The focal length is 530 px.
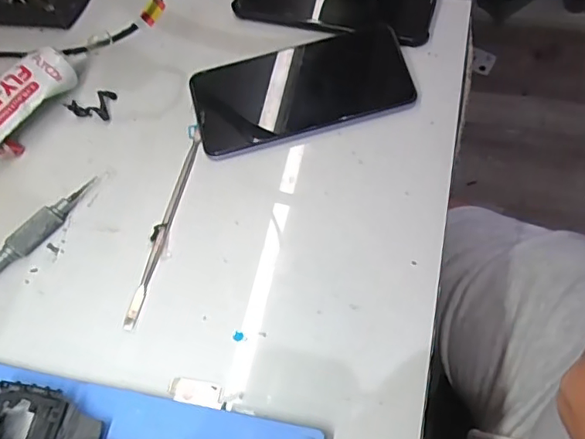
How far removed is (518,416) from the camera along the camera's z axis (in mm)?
434

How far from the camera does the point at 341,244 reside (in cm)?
36.1

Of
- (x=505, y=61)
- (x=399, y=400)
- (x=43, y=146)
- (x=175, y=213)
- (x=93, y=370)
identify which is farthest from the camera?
(x=505, y=61)

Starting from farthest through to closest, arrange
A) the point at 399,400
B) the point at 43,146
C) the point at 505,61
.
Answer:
1. the point at 505,61
2. the point at 43,146
3. the point at 399,400

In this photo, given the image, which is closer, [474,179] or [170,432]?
[170,432]

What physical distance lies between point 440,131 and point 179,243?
204mm

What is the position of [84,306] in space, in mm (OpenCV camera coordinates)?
(-137, 58, 362)

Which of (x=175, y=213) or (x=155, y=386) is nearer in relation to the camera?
(x=155, y=386)

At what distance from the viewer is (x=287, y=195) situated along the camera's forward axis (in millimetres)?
377

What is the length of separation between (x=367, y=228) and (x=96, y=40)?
10.09 inches

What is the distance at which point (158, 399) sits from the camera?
32.0 centimetres

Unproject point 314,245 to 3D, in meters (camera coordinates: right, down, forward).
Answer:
(0.015, 0.018, 0.363)

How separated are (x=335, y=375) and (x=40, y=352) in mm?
189

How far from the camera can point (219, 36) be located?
1.479ft

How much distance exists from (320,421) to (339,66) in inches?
9.92

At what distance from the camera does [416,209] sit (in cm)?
36.3

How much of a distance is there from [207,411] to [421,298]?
0.480ft

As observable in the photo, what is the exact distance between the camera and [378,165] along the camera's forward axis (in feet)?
1.243

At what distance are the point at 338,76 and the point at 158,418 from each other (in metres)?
0.263

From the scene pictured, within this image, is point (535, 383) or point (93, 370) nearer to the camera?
point (93, 370)

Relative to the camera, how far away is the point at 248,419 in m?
0.308

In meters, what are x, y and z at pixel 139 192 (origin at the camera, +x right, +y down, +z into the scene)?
(-0.111, -0.020, 0.396)

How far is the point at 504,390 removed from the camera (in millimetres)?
468
